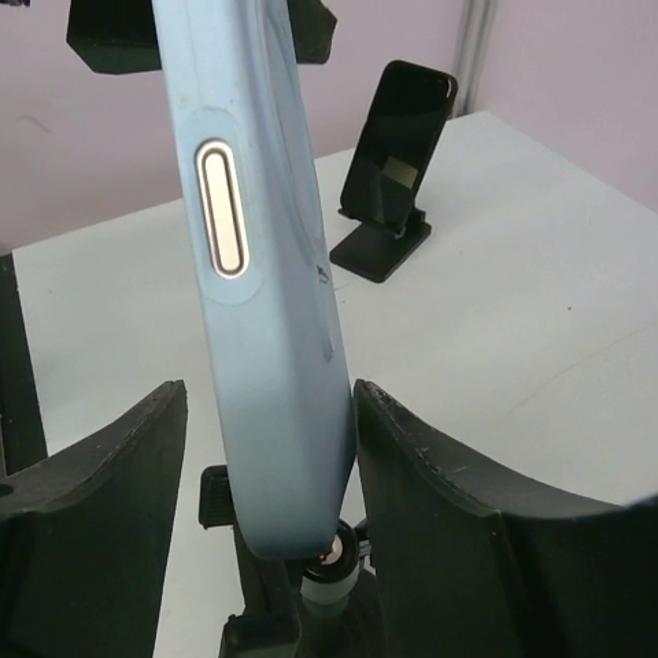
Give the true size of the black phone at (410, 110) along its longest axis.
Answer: 15.0 centimetres
